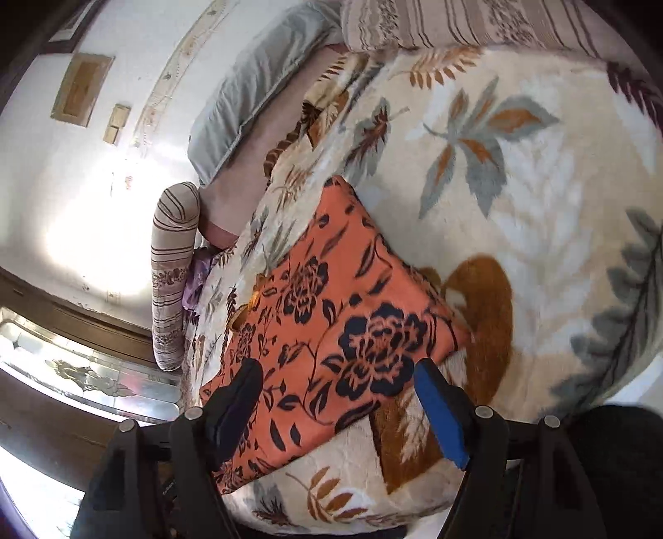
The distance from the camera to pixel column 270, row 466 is 9 inches.
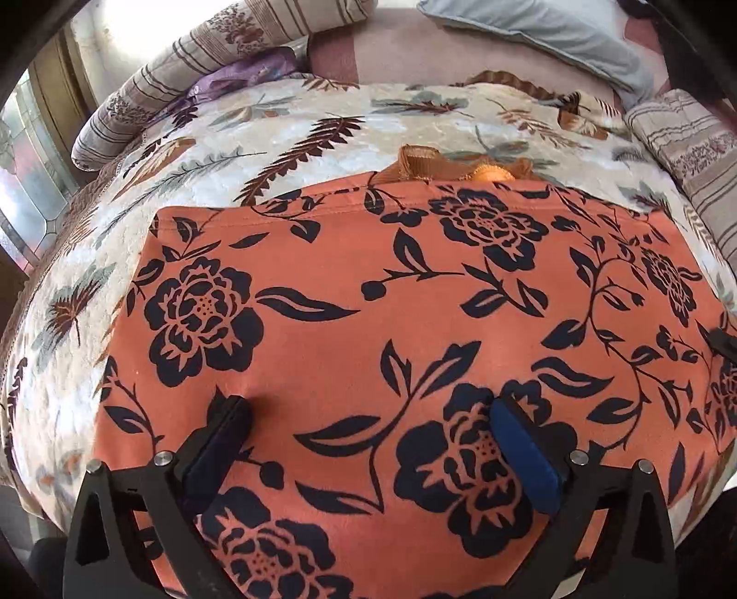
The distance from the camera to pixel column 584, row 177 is 9 inches.
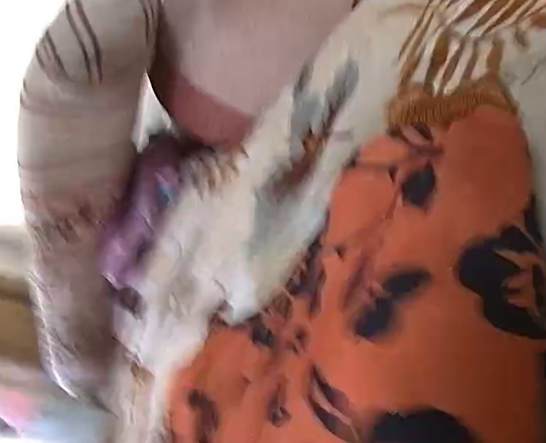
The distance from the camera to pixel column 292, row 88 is 18 inches.
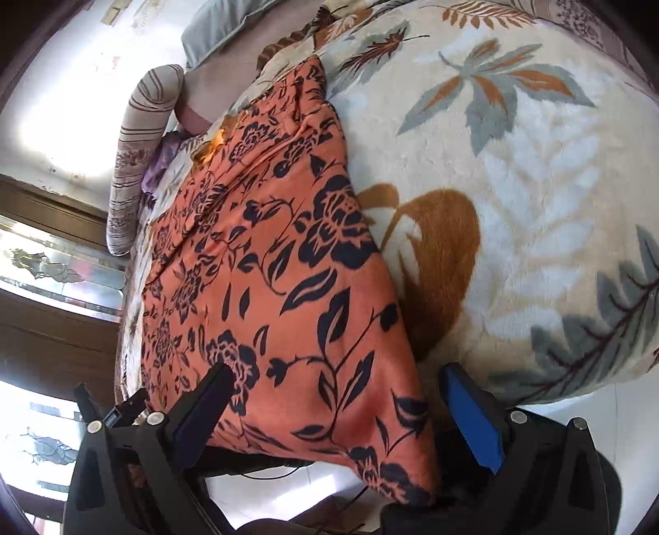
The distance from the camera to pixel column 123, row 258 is 40 inches.
